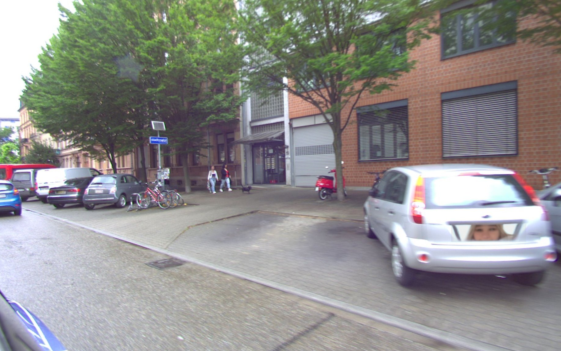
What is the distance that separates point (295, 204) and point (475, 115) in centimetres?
734

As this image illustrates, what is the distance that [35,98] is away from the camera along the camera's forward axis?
67.0 feet

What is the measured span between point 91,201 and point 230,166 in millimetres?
8908

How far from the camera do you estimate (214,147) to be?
21.5 meters

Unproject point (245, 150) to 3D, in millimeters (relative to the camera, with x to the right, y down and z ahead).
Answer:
(-2195, -1506, 19400)

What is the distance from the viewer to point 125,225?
9.27 meters

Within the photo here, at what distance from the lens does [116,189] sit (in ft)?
43.4

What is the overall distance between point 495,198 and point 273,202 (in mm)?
9461

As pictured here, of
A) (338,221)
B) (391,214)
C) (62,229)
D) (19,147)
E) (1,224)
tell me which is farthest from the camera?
(19,147)

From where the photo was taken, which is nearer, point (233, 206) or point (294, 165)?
point (233, 206)

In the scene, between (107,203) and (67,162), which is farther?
(67,162)

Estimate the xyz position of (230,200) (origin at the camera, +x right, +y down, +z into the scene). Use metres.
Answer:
(-2.28, 1.10, 13.76)

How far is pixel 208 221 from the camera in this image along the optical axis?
9.09m

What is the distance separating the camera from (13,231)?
886 cm

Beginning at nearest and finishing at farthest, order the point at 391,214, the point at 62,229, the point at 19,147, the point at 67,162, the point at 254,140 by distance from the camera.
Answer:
1. the point at 391,214
2. the point at 62,229
3. the point at 254,140
4. the point at 67,162
5. the point at 19,147

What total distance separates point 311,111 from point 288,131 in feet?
5.88

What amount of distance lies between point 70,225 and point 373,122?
12449 mm

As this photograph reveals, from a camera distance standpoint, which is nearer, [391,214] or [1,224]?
[391,214]

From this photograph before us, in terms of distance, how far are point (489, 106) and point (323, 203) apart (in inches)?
268

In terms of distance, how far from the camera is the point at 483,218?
3237 mm

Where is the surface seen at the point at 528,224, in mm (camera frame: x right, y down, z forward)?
(2575, 490, 3194)

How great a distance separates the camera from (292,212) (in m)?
9.68

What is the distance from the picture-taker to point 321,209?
10.1 metres
